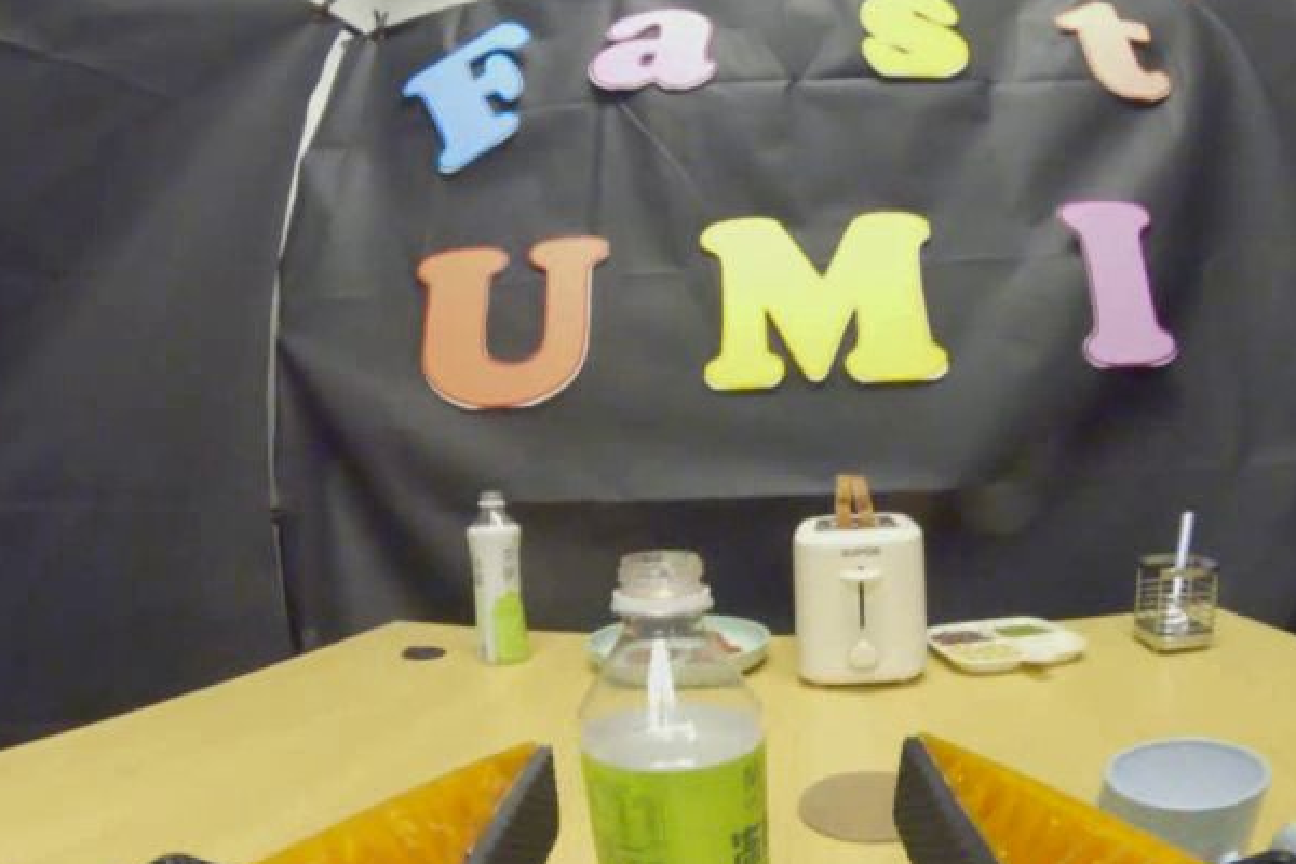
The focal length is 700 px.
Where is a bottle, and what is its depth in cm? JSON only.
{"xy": [672, 787], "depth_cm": 17.4}
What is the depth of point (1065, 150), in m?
0.847
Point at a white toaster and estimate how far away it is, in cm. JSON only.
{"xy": [858, 599], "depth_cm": 59.0}
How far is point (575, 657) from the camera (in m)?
0.738
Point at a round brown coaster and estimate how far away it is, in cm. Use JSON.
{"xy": [847, 808], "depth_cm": 35.2}
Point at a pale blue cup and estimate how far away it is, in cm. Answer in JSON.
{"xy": [1184, 791], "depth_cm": 21.2}
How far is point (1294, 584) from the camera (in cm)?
77.4
